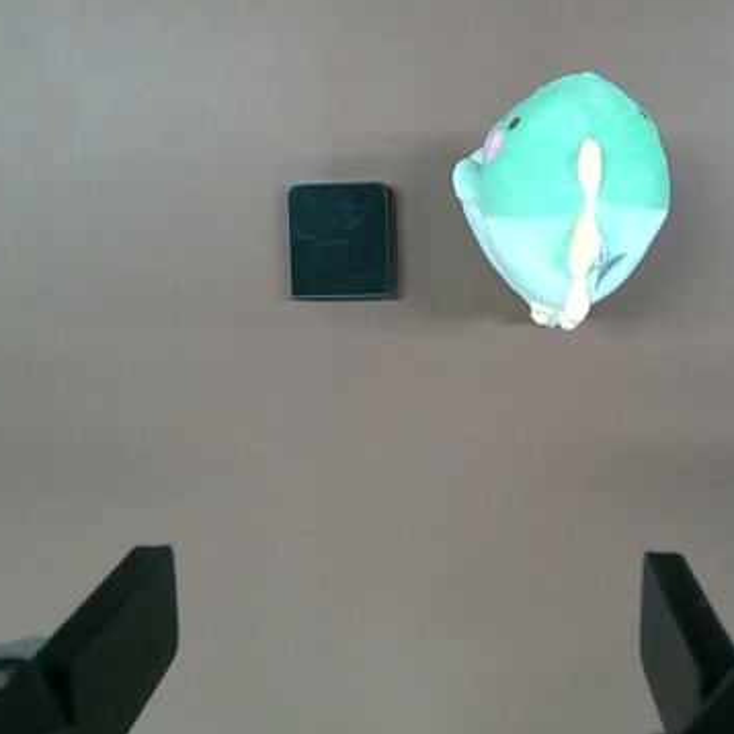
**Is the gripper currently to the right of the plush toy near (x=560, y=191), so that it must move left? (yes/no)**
No.

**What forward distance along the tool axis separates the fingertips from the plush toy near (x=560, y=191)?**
10 inches.

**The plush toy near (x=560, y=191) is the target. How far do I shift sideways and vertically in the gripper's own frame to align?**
2 inches to the right, then 3 inches up.

